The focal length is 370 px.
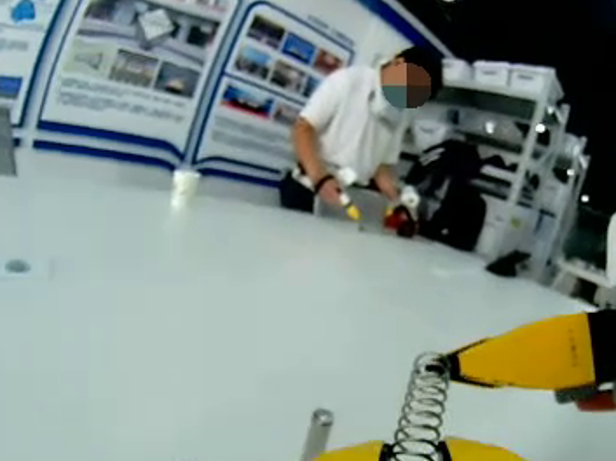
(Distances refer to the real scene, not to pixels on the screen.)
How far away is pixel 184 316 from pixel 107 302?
8.7cm

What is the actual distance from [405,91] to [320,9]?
1.449 metres

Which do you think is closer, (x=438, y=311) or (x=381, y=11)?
(x=438, y=311)

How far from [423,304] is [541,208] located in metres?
2.992

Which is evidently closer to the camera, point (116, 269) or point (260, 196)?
point (116, 269)

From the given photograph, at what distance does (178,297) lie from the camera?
406 millimetres

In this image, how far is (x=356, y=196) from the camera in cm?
161.1

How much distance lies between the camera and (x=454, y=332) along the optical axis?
1.694 ft

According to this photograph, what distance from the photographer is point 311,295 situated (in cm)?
53.2

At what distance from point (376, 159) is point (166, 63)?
1.355m

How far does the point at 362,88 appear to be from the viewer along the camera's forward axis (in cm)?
146.7

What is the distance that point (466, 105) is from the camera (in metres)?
2.646

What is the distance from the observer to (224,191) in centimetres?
245.9

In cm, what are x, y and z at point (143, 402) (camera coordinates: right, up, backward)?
(-12.3, -11.3, -22.3)

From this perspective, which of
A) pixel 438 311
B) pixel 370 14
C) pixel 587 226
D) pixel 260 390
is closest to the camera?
pixel 260 390

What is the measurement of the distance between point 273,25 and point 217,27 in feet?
1.318

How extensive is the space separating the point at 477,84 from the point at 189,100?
71.89 inches

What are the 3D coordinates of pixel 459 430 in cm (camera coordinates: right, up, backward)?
(12.4, -17.4, -26.6)

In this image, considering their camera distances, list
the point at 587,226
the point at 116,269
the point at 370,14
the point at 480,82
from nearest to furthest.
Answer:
the point at 116,269 → the point at 480,82 → the point at 370,14 → the point at 587,226

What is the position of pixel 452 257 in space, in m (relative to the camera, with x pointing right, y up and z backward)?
(0.576, -0.105, -1.396)

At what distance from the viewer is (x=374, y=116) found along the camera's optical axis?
1508 mm

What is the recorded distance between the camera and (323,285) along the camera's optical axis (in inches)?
23.49
